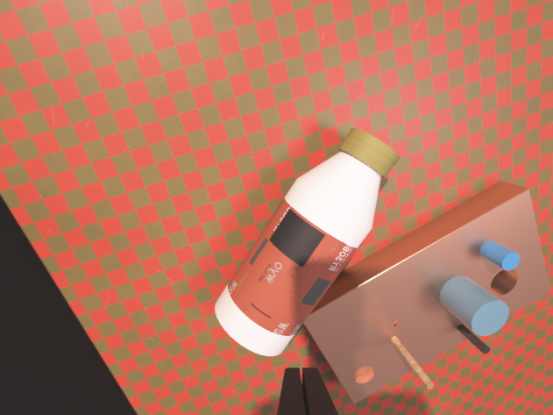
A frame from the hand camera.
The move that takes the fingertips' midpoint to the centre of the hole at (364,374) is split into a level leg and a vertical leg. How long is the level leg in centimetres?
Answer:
13.1
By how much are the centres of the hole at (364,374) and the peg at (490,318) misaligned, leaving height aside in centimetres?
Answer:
8.7
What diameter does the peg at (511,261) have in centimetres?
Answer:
1.2
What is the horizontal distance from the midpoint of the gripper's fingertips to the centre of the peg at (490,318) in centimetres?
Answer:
14.5
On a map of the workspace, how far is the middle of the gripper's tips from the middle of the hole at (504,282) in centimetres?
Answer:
17.9
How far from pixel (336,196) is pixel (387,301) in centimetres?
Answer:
9.8
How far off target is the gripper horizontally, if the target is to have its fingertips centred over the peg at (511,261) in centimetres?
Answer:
15.6
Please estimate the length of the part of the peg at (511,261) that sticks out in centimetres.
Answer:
1.8
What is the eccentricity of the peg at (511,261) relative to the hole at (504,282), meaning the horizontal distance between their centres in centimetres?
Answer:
3.3
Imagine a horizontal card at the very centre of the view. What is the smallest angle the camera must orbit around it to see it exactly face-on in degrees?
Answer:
21
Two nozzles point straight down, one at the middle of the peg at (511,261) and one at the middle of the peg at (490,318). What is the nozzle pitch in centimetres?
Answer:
3.5
